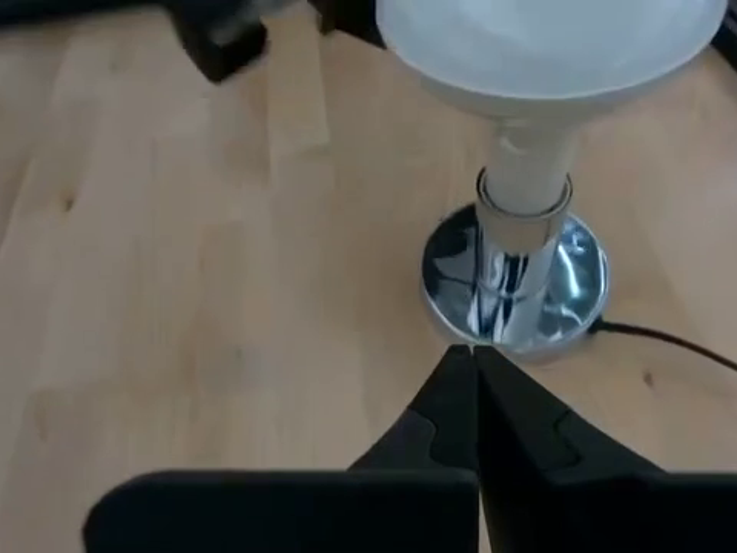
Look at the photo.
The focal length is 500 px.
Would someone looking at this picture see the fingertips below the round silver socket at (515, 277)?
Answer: yes
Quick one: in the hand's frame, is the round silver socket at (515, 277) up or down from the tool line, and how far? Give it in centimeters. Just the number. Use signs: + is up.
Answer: -3
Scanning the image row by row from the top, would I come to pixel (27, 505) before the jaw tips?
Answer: no
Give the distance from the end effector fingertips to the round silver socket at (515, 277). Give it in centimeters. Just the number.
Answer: 13
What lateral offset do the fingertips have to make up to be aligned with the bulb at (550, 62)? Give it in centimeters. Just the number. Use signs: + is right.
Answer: 2
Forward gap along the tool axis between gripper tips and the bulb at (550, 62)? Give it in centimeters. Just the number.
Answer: 4
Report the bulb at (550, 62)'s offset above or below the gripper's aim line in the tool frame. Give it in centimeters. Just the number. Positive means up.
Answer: 6
